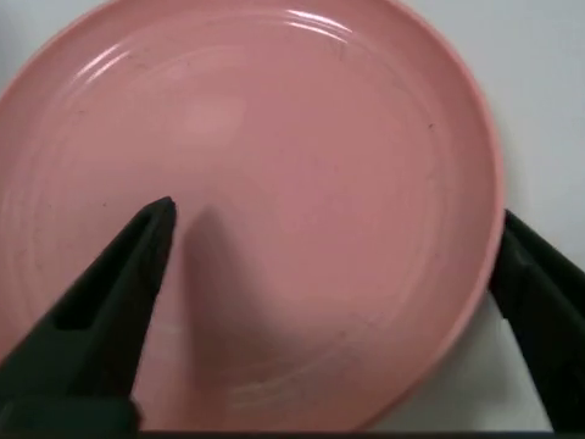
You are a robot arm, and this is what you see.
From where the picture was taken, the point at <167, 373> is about 0.12 metres away.
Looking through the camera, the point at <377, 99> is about 0.14 metres away.
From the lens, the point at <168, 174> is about 0.14 metres away.
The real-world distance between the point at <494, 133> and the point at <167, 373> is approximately 0.12 metres.
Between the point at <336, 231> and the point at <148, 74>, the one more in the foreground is the point at <336, 231>.
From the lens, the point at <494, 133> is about 0.11 metres away.
